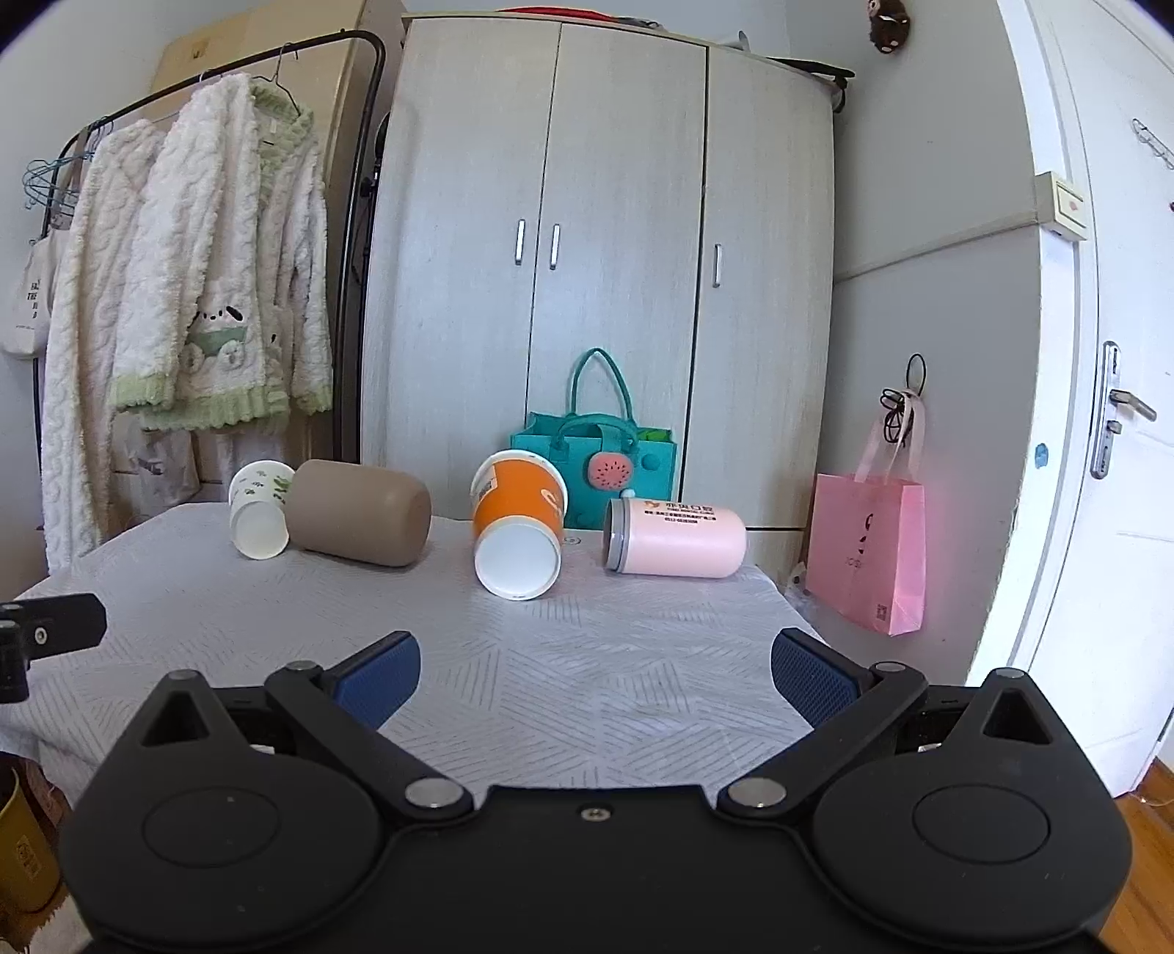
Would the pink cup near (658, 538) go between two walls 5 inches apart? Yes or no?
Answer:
yes
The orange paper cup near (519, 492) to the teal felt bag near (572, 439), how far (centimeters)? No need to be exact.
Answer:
They're about 54 centimeters apart.
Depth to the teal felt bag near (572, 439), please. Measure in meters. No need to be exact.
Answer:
0.93 meters, roughly.
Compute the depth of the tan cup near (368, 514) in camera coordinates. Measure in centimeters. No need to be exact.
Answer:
I'd estimate 38 centimeters.
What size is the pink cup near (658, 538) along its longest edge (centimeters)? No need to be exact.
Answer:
Approximately 12 centimeters.
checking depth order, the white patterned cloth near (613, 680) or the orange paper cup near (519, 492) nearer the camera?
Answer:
The white patterned cloth is nearer the lens.
